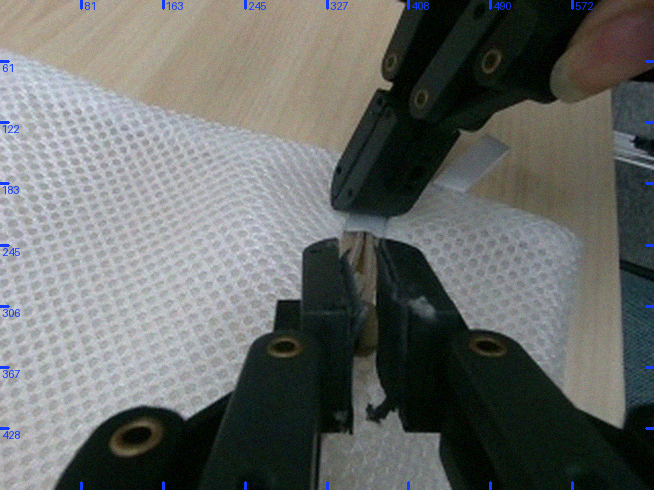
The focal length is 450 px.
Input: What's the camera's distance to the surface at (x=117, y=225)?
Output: around 14.3 cm
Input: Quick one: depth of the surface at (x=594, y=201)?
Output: around 17.1 cm
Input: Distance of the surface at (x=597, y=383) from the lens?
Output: around 13.6 cm
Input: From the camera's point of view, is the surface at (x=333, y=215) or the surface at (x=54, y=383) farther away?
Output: the surface at (x=333, y=215)
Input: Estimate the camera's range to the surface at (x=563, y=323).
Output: around 13.6 cm
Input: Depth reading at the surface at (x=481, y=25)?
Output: around 9.3 cm
